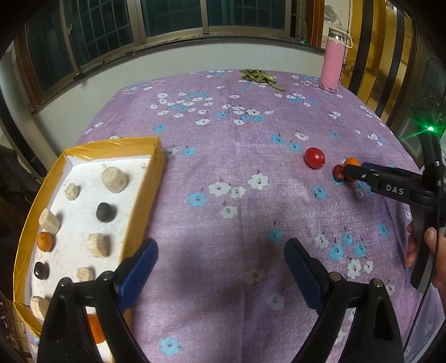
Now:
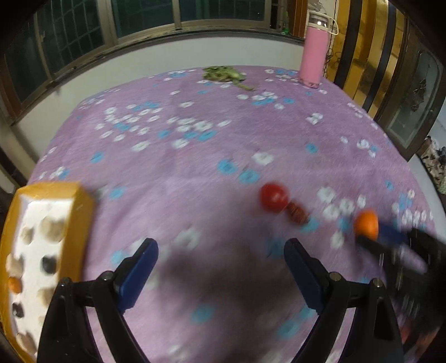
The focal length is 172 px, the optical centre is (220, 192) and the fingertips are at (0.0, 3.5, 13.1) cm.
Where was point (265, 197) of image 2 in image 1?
[310, 155]
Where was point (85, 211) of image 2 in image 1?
[159, 162]
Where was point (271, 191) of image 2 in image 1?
[314, 152]
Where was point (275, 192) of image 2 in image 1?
[317, 152]
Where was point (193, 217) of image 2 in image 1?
[260, 167]
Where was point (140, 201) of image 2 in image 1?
[213, 156]
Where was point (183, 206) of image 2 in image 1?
[251, 160]
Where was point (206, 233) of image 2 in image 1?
[272, 177]
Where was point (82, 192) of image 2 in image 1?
[159, 145]
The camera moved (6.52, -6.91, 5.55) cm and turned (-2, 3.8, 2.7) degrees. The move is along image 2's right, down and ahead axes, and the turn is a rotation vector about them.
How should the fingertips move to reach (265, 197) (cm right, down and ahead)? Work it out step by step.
In image 1: (310, 155)
Lens distortion: too large to triangulate
Estimated depth ≈ 16.3 cm
Right of the camera = (x - centre x) · depth / focal length = (265 - 220) · 16.3 / 172 = 4.3 cm
Down from the camera = (y - centre y) · depth / focal length = (197 - 192) · 16.3 / 172 = 0.5 cm
From the fingertips = (right, down, depth) - fingertips = (4.3, 0.5, 16.3) - (0.0, 3.5, 13.1) = (4.3, -3.0, 3.2) cm
Would the fingertips close on that exact spot? no
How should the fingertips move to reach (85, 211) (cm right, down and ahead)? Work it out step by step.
In image 1: (159, 162)
Lens distortion: too large to triangulate
Estimated depth ≈ 15.8 cm
Right of the camera ≈ -16.3 cm
Down from the camera ≈ 2.4 cm
From the fingertips = (right, down, depth) - fingertips = (-16.3, 2.4, 15.8) - (0.0, 3.5, 13.1) = (-16.3, -1.1, 2.7) cm
Would the fingertips close on that exact spot? no
